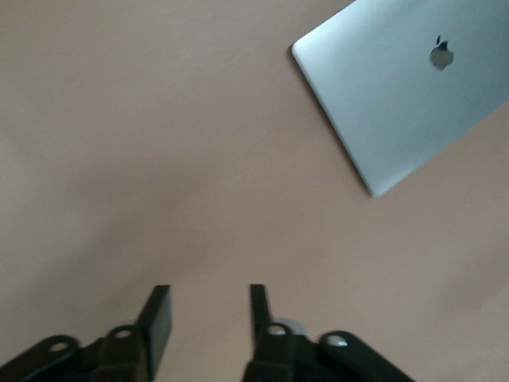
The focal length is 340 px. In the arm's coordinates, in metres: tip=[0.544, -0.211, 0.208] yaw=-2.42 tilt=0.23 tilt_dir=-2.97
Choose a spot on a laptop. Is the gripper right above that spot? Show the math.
Laptop: at (405, 74)
Where the gripper would land: (183, 193)
Error right in the image ≈ 0.256 m
Error up in the image ≈ 0.123 m
Image right, in the arm's axes = (cos(yaw), sin(yaw)) = (cos(-2.42), sin(-2.42)) = (-0.751, -0.661)
Image up, in the arm's axes = (-sin(yaw), cos(yaw)) = (0.661, -0.751)
Move = error right × image right + error up × image up = 0.256 × (-0.751, -0.661) + 0.123 × (0.661, -0.751) = (-0.111, -0.262) m
Target = tip + move = (0.544, -0.211) + (-0.111, -0.262) = (0.433, -0.473) m
Length of the move = √((-0.111)² + (-0.262)²) = 0.285 m
Lined up (within 0.02 m)? 0.285 ≥ 0.02, so no
